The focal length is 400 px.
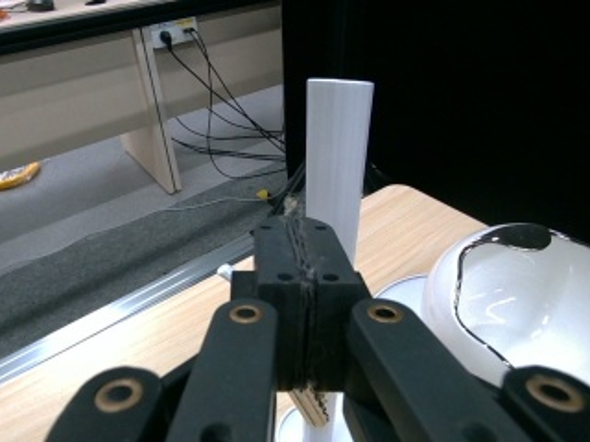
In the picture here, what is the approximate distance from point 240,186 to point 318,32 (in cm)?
75.7

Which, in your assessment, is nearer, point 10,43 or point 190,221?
point 10,43

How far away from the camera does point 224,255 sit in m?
1.412

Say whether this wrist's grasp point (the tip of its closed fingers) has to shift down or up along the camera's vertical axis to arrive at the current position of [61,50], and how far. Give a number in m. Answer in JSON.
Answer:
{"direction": "up", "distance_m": 0.530}

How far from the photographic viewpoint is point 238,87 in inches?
63.47

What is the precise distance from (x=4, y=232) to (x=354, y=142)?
1.809 m

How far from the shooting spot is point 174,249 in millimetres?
1429

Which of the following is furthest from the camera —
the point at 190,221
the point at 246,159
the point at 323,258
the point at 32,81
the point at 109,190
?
the point at 246,159

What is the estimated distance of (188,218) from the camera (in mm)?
1578

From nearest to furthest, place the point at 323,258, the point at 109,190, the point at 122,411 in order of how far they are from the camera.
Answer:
1. the point at 122,411
2. the point at 323,258
3. the point at 109,190

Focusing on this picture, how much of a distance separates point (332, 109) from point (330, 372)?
7.8 centimetres

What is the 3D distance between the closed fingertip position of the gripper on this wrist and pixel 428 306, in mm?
208

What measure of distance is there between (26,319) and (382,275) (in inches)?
48.18

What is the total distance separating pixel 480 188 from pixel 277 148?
113.1cm

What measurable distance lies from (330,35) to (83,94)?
0.815 metres

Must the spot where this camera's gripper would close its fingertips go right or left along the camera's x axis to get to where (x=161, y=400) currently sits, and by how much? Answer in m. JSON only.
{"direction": "left", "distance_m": 0.018}

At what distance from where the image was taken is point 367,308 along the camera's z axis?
7.5 cm

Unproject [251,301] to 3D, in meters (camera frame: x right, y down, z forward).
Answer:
(-0.008, 0.015, 0.076)

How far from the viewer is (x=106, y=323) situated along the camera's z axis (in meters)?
1.164

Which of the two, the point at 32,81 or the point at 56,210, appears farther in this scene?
the point at 56,210

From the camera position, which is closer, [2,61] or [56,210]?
[2,61]

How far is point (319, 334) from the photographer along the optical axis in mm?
83

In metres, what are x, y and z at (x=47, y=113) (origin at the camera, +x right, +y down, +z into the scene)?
(-0.800, -0.349, 1.217)

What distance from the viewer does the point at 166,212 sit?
1606 mm

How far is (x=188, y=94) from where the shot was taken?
149.2cm

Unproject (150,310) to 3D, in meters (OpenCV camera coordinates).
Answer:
(-0.143, 0.088, 0.382)

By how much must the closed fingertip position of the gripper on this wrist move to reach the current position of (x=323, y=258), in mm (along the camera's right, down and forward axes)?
(7, 1, -22)
